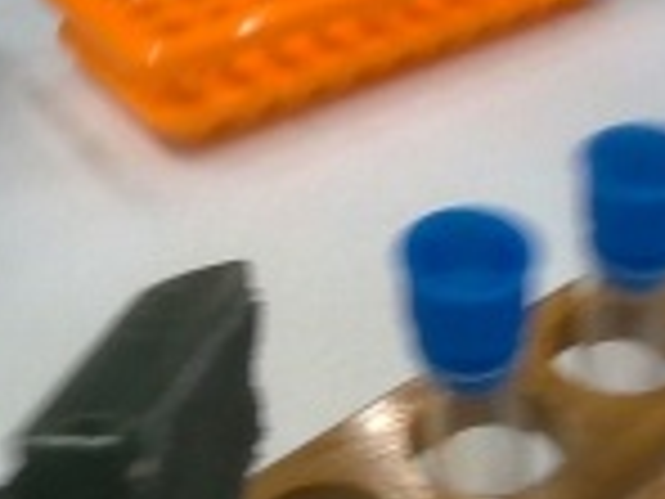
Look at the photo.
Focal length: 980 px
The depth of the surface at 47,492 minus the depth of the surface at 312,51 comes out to -33.9 cm.
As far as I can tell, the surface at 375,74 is 43.1 cm from the camera.
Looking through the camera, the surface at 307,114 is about 40.8 cm away.
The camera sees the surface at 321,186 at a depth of 36.2 cm.
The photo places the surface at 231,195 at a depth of 36.5 cm.
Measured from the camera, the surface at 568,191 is 34.3 cm away.
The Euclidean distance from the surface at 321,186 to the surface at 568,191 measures 9.0 cm.
